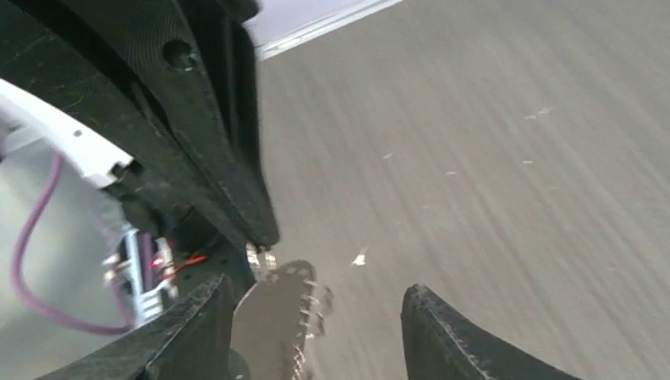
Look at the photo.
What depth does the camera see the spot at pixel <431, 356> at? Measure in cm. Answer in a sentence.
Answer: The spot at pixel <431, 356> is at a depth of 10.7 centimetres.
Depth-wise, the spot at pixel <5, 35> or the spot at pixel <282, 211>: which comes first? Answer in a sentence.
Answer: Of the spot at pixel <5, 35> and the spot at pixel <282, 211>, nearest the camera position is the spot at pixel <5, 35>.
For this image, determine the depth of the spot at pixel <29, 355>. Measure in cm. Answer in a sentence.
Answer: The spot at pixel <29, 355> has a depth from the camera of 51.8 centimetres.
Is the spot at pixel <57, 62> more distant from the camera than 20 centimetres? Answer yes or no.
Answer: No
